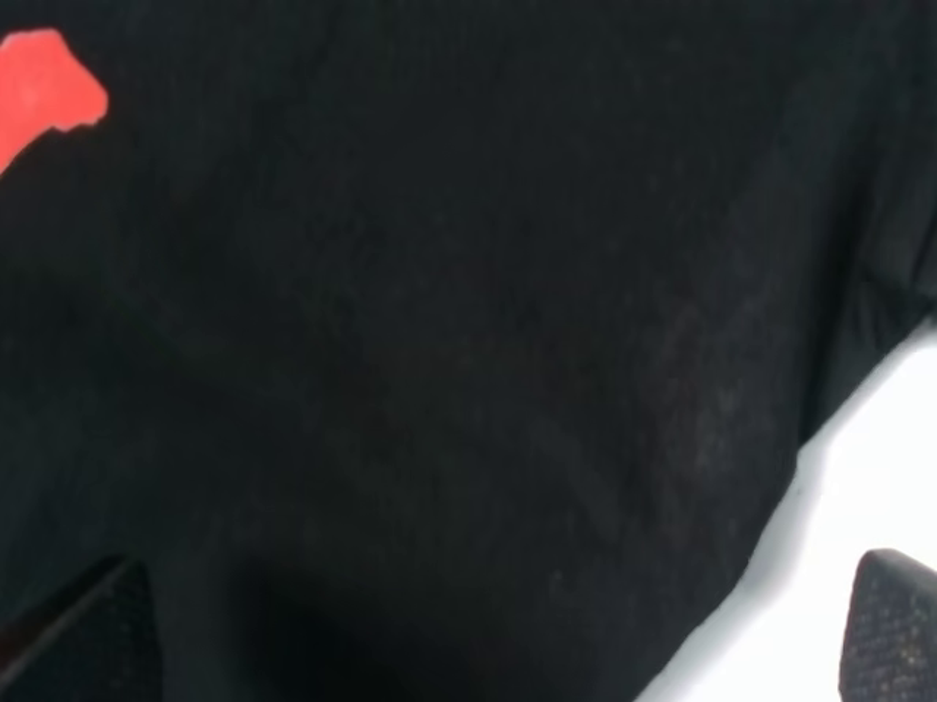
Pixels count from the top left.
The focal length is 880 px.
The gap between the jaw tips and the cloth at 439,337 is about 3.5 cm.
